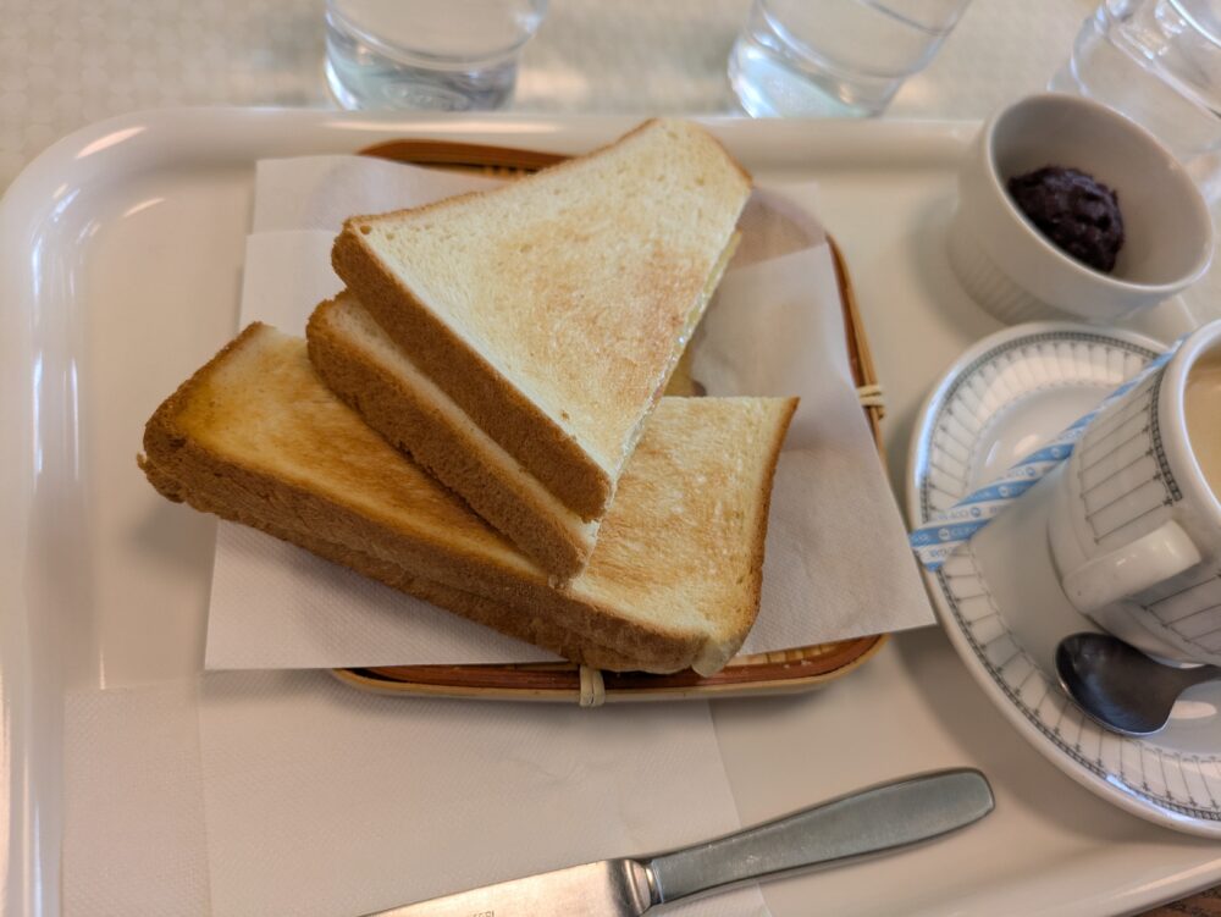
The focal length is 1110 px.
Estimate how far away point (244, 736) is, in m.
0.25
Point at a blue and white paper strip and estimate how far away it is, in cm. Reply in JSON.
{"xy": [1010, 484], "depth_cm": 29.3}
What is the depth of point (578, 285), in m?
0.29
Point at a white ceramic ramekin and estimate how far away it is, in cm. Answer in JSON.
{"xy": [1033, 258], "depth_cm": 32.7}
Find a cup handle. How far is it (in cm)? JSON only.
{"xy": [1131, 568], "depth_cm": 25.5}
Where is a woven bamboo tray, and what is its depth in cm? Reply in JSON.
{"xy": [626, 683], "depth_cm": 26.1}
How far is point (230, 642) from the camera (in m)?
0.24
